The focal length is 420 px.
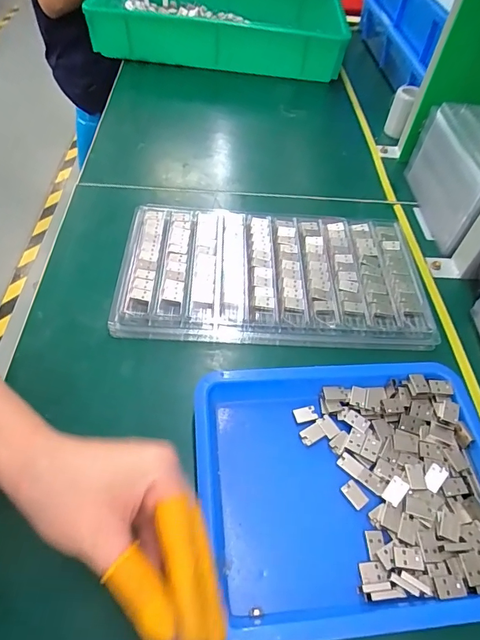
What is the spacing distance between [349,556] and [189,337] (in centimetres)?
20.6

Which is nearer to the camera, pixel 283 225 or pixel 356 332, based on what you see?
pixel 356 332

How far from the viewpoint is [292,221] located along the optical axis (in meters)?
0.458

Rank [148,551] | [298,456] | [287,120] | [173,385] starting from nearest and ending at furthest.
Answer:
[148,551]
[298,456]
[173,385]
[287,120]

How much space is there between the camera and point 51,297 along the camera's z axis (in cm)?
39.4

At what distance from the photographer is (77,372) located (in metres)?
0.349

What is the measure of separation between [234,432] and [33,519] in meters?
0.150

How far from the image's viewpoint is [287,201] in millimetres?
525

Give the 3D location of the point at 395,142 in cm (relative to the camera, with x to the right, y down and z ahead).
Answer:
(22.4, -25.6, 60.2)

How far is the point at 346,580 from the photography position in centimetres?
26.4

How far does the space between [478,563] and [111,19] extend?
85.4cm

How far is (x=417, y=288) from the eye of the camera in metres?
0.410

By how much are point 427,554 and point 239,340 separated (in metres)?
0.209

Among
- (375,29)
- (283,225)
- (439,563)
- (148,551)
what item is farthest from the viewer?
(375,29)

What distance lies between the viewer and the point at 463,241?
1.447 ft

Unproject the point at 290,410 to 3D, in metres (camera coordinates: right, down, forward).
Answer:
(0.041, 0.073, 0.335)

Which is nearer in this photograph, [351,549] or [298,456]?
[351,549]

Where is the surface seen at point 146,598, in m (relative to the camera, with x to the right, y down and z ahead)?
(-0.044, 0.132, 0.198)

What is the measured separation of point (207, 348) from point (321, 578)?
193mm

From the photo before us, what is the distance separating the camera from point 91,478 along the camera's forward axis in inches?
8.29

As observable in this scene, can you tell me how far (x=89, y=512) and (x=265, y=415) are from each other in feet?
0.518

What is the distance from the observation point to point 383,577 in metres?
0.264

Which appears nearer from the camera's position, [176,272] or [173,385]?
[173,385]
